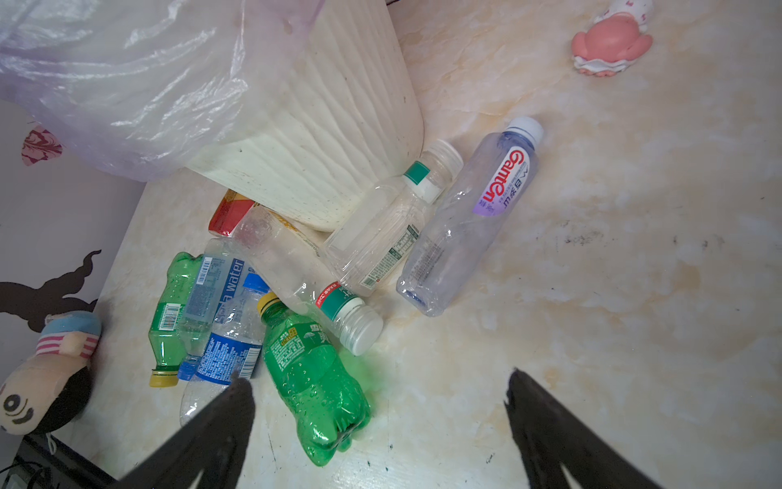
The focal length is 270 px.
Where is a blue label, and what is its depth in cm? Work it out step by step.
Pixel: (229, 355)
Edge pixels: (203, 355), (253, 367)
Span in pixels = √((253 - 203)² + (367 - 355)²) = 51 px
True span ≈ 5.4 cm
Depth = focal length · true span / span in pixels = 270 · 5.4 / 51 = 28.6 cm
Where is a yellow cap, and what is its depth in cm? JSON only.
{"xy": [164, 379], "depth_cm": 34.7}
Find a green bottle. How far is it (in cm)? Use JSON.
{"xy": [321, 394], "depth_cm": 23.3}
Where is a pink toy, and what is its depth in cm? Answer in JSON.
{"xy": [607, 48], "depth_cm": 24.8}
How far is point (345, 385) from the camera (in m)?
0.243
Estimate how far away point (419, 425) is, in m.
0.237
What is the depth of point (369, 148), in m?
0.252
